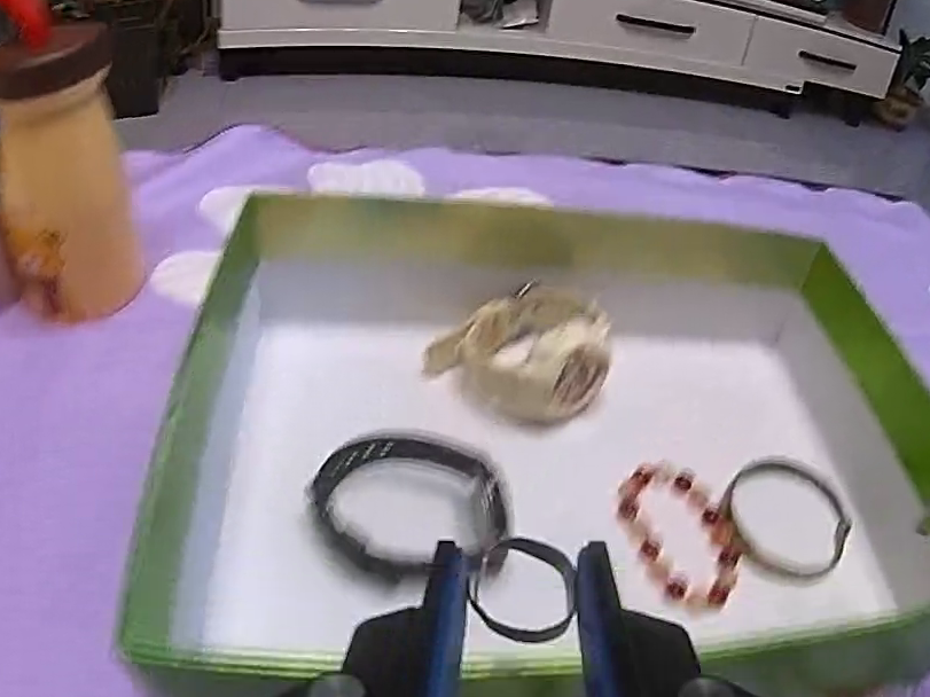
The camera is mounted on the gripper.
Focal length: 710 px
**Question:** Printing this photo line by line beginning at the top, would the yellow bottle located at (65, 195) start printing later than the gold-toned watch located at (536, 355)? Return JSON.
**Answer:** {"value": "no"}

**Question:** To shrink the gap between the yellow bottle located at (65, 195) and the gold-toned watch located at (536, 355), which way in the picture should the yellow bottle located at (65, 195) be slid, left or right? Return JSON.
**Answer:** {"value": "right"}

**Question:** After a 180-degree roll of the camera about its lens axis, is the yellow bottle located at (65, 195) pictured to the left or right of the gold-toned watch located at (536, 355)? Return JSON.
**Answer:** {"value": "right"}

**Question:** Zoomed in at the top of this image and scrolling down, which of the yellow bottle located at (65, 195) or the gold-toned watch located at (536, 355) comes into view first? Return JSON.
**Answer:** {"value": "the yellow bottle"}

